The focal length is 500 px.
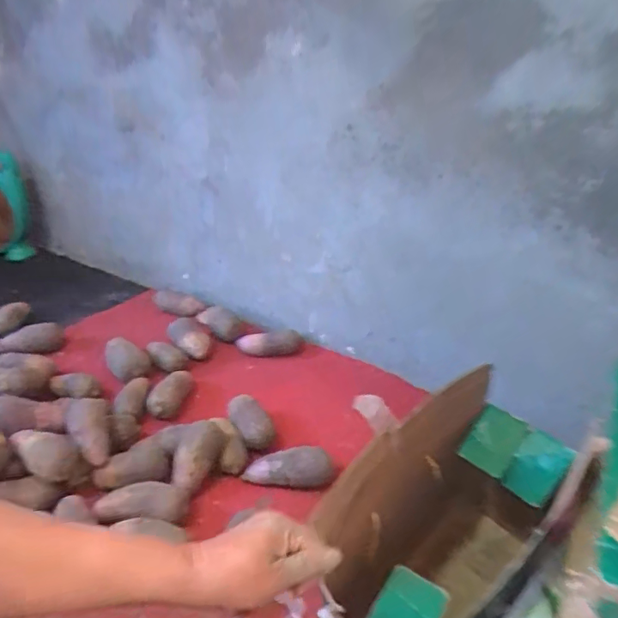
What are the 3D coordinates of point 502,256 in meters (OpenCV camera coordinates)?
(0.407, -0.111, 1.046)

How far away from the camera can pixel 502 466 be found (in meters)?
0.682

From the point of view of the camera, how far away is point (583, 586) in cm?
46.5

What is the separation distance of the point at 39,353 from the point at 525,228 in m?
1.096

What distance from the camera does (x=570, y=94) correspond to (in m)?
0.878

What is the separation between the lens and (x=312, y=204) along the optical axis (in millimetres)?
1240

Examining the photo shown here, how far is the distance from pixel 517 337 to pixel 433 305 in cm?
19.8

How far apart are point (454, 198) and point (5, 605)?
3.160ft

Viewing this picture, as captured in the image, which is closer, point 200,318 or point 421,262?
point 421,262

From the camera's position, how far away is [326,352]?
1330 millimetres

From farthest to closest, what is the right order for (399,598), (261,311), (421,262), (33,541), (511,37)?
(261,311) > (421,262) > (511,37) > (399,598) > (33,541)

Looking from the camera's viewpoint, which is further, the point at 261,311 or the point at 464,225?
the point at 261,311

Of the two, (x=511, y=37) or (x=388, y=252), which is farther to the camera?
(x=388, y=252)

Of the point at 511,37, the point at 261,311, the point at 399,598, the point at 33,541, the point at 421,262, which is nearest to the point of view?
the point at 33,541

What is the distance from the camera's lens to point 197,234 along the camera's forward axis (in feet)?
4.634

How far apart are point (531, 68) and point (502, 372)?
2.059ft

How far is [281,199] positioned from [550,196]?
61.1 centimetres

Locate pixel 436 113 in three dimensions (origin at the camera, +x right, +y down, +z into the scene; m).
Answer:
(0.259, -0.397, 1.011)

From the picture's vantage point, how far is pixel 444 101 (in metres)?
1.004

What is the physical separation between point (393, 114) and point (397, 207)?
19.4 centimetres

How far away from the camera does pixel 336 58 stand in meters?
1.037

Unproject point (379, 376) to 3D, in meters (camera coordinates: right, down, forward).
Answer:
(0.182, 0.173, 1.279)

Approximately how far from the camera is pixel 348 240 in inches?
48.38
